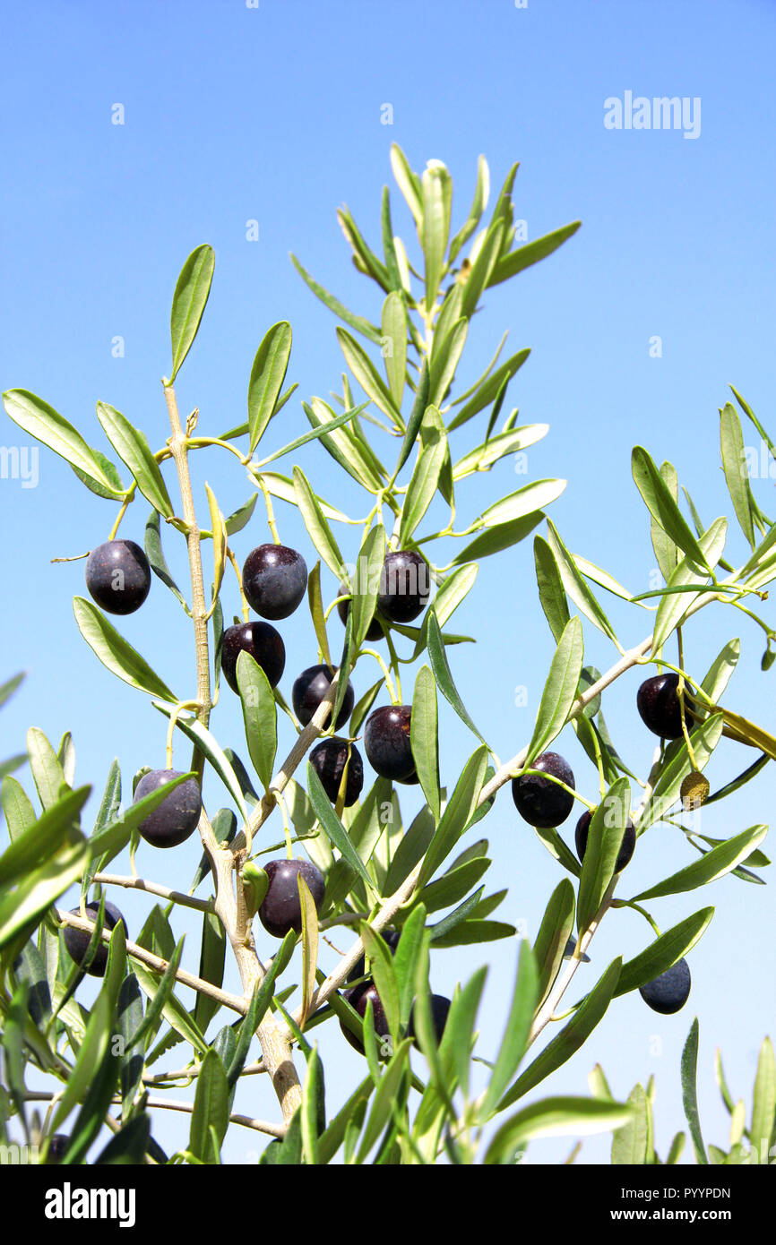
The z-distance from the camera to the dark purple olive near <169, 810> is 0.432 metres.
The direct distance between the olive tree branch near <214, 853> and the spot at pixel <326, 991> works out to 0.057 metres.
The estimated depth of the olive tree branch near <214, 853> from the camera is 0.447 metres.
